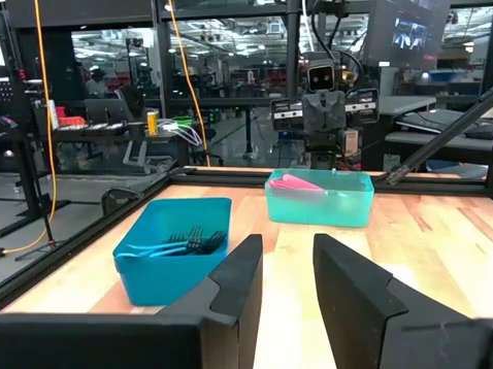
fingertip plane to the blue bin located at column 160, row 278 (cm) ... 21
fingertip line-up move for the blue bin located at column 160, row 278 (cm; count right and down as positive) ... (-12, 16)
